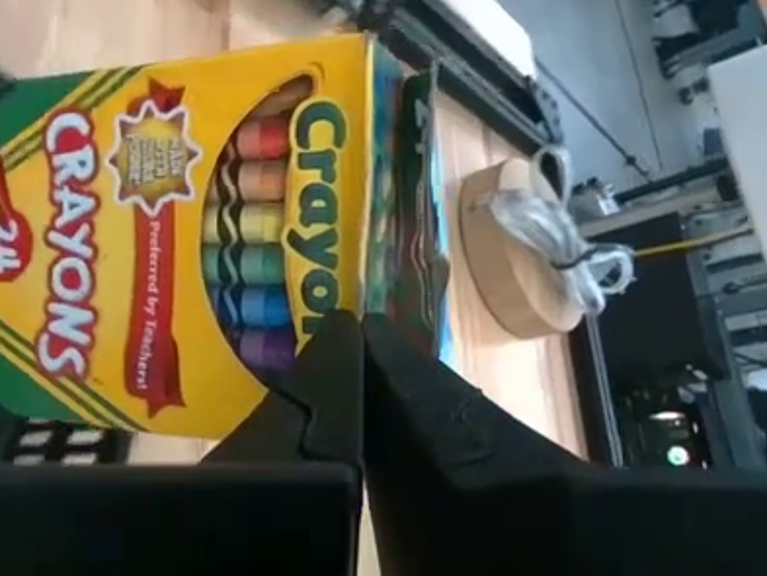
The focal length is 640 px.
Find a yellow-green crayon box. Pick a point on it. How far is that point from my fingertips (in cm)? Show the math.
Where the fingertips would meet: pixel (368, 337), depth: about 10.9 cm
Yellow-green crayon box: pixel (164, 196), depth: about 13.3 cm
Ahead = object depth - fingertip depth = 13.3 - 10.9 = 2.4 cm
Right of the fingertips: about -4.0 cm
Down from the fingertips: about -2.5 cm
Total distance = sqrt(ahead^2 + right^2 + down^2) = sqrt(2.4^2 + (-4.0)^2 + (-2.5)^2) = 5.3 cm
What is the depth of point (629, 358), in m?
2.225
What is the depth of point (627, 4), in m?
4.824
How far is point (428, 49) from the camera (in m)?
0.477
